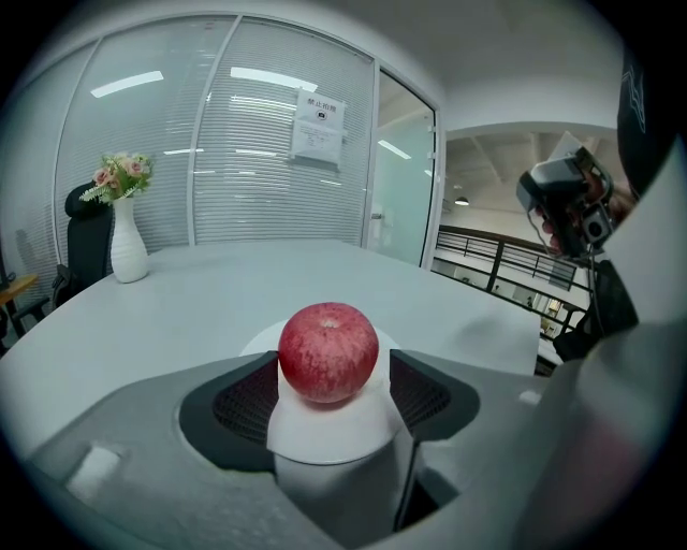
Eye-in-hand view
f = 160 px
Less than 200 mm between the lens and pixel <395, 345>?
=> yep
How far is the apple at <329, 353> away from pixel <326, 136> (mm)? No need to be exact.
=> 1190 mm
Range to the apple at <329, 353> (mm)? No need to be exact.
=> 82 mm
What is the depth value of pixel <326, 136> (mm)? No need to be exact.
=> 843 mm
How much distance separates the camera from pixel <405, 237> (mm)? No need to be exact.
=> 1806 mm
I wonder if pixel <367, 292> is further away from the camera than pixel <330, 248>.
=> nope
